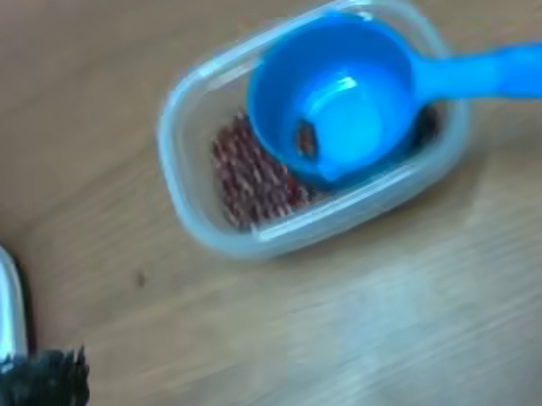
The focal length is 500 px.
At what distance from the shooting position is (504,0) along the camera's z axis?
0.319m

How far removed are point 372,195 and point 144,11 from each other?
292 mm

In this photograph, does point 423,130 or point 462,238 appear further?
point 462,238

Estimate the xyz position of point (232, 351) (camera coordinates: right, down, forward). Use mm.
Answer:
(-22, 87, 301)

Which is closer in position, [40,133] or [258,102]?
[258,102]

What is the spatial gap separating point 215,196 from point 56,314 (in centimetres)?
14.6

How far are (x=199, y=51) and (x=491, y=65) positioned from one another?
0.774ft

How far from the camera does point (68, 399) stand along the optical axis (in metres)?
0.094

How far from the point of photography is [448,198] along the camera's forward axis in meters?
0.287

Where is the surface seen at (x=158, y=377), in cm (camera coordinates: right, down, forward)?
(-6.6, 10.4, 31.2)

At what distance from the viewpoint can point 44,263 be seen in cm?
36.9

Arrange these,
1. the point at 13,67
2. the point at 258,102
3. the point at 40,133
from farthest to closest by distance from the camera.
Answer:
1. the point at 13,67
2. the point at 40,133
3. the point at 258,102

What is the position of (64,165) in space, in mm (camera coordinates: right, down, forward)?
(-152, -28, 394)

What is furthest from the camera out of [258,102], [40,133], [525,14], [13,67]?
[13,67]

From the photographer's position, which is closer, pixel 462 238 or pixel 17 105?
pixel 462 238

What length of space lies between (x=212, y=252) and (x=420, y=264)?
0.132 metres

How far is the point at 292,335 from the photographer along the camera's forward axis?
292 millimetres

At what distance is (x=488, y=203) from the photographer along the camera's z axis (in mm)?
278

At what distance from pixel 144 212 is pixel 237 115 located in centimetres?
9.9

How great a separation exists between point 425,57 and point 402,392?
174 millimetres

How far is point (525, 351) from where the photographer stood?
9.73 inches

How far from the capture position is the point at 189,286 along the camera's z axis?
32.6 centimetres

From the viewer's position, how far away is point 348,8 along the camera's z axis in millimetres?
268
